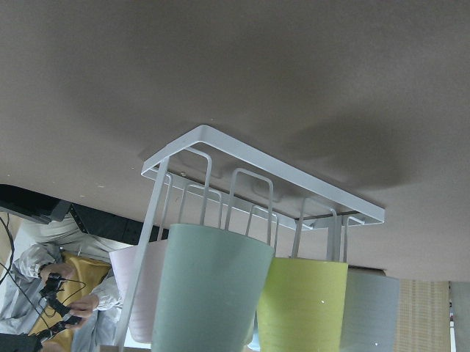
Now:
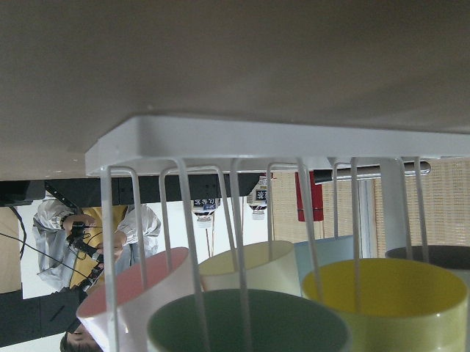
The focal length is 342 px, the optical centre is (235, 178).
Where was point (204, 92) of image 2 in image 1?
[236, 115]
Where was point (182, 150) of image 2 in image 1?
[217, 145]
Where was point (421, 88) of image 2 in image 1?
[322, 137]
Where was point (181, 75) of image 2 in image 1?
[232, 103]
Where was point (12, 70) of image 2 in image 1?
[181, 85]
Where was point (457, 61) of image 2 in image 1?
[327, 120]
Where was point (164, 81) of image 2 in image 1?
[225, 104]
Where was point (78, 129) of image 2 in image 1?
[167, 130]
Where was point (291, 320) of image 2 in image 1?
hidden
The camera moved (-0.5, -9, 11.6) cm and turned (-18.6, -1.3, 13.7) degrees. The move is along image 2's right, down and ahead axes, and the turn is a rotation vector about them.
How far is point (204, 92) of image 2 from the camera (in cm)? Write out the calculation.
Same point in image 1: (236, 115)
Lens distortion: small
With the camera's turn undone = (236, 115) rotated by (18.6, 1.3, -13.7) degrees = (213, -10)
Disparity in y = -10 - 92 = -102 px
Pixels from centre = -10 - 178 = -188 px
Depth = (focal length · move down - pixels from centre · move ahead) / disparity = (342 · (-9) - (-188) · 11.6) / (-102) = (-3078 - (-2180.8)) / (-102) = -897.2 / (-102) = 8.8 cm
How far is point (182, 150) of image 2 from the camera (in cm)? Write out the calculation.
Same point in image 1: (217, 145)
Lens distortion: small
With the camera's turn undone = (217, 145) rotated by (18.6, 1.3, -13.7) degrees = (202, 31)
Disparity in y = 31 - 150 = -119 px
Pixels from centre = 31 - 178 = -147 px
Depth = (focal length · move down - pixels from centre · move ahead) / disparity = (342 · (-9) - (-147) · 11.6) / (-119) = (-3078 - (-1705.2)) / (-119) = -1372.8 / (-119) = 11.5 cm
